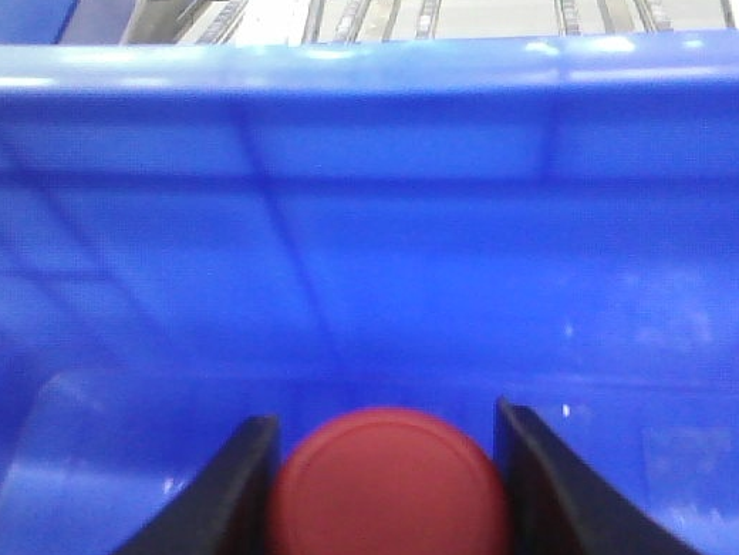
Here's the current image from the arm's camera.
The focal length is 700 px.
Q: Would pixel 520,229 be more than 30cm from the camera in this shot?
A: No
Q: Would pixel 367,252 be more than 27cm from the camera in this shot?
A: No
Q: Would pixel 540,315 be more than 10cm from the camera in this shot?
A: Yes
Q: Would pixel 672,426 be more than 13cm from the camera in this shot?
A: Yes
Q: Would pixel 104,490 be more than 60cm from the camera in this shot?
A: No
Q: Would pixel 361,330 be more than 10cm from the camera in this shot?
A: Yes
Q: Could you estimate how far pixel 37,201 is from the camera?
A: I'd say 20cm.
